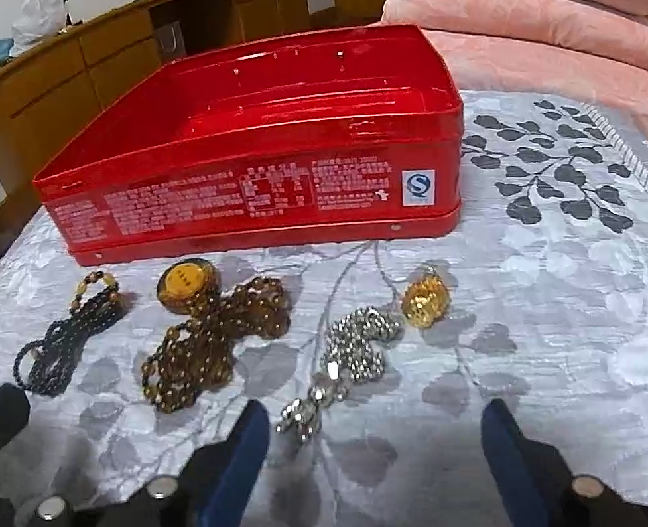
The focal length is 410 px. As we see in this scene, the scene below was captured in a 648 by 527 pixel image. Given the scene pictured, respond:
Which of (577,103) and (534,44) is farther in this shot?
(534,44)

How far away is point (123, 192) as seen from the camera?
0.197 metres

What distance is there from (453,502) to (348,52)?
0.360 metres

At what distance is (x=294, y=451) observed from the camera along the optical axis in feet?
0.436

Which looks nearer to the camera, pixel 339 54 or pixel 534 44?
pixel 339 54

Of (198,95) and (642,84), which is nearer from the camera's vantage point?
(198,95)

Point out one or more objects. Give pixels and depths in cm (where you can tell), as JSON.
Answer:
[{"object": "amber pendant", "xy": [215, 337], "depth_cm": 16.8}, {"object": "open red tin box", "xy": [268, 164], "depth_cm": 18.2}, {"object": "black bead necklace", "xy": [63, 337]}, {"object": "gold pendant", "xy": [426, 301], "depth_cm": 16.6}]

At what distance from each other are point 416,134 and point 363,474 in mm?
136

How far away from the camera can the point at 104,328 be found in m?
0.193

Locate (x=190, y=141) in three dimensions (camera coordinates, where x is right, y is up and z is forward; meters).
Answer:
(-0.062, 0.057, 0.175)

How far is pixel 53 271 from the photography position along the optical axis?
0.243 m

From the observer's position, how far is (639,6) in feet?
1.704

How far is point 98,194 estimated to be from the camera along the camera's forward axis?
0.198 metres

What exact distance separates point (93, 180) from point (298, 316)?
5.27 inches

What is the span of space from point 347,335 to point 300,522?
7.5 cm

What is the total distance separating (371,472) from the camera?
4.81 inches

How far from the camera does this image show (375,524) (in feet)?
0.357

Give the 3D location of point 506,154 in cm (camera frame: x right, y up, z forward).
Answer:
(12.3, 7.9, 25.5)
